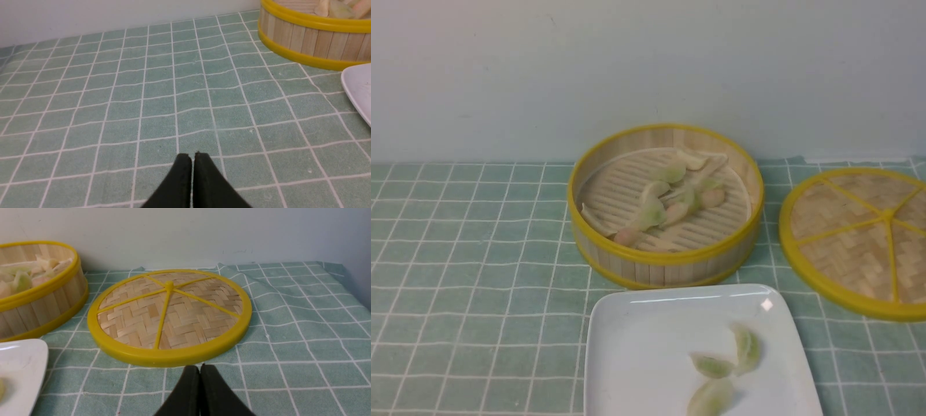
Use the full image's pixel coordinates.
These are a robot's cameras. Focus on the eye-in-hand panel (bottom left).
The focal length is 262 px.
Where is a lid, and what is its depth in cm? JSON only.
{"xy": [170, 317], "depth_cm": 37.1}
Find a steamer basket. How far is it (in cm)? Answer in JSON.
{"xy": [40, 303], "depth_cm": 37.9}
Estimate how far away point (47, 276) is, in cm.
45.8
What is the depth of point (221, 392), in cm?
8.9
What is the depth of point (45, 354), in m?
0.326
